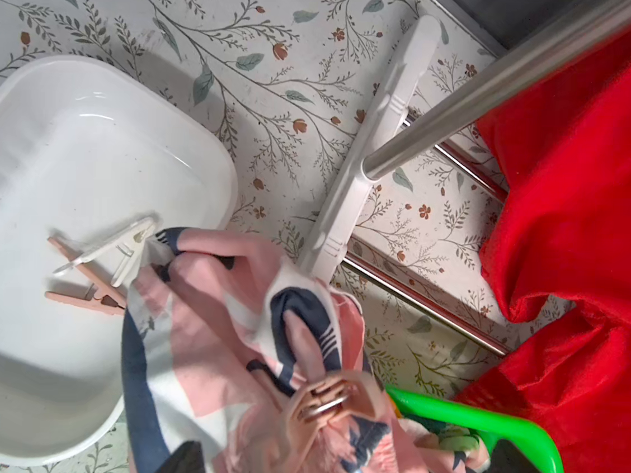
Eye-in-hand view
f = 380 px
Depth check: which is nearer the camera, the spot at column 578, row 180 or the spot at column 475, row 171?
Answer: the spot at column 578, row 180
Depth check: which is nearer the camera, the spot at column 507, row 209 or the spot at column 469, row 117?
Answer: the spot at column 469, row 117
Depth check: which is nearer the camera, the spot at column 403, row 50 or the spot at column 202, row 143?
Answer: the spot at column 202, row 143
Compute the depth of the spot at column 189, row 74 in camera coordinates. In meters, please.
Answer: 0.366 m
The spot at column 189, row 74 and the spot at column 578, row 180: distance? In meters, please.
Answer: 0.379 m
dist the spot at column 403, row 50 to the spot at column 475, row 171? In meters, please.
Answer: 0.150 m
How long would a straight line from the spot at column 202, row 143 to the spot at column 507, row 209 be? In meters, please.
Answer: 0.290 m
